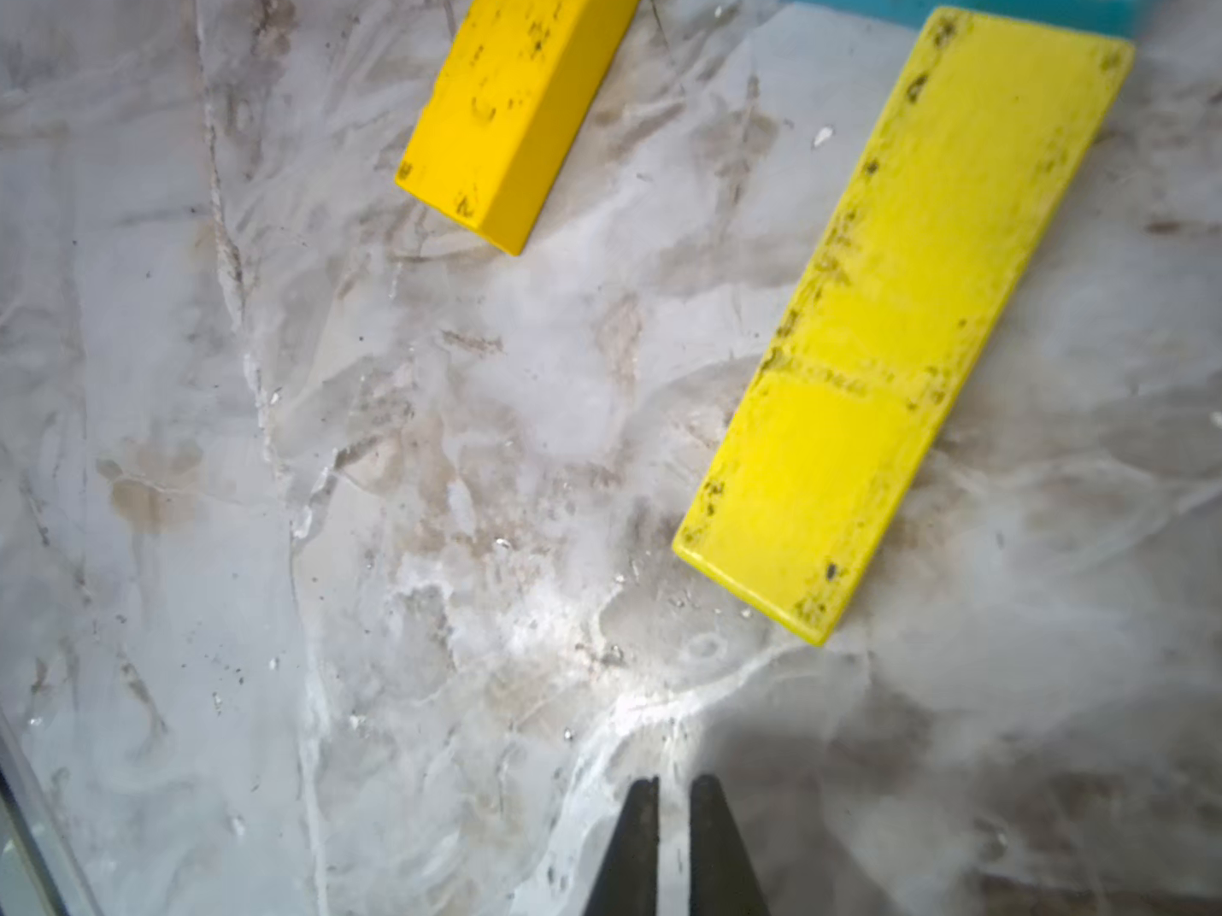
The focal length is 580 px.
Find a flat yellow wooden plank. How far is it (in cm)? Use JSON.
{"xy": [901, 318], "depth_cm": 8.5}
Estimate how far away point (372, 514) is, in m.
0.143
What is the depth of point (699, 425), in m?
0.112
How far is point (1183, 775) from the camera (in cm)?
8.0
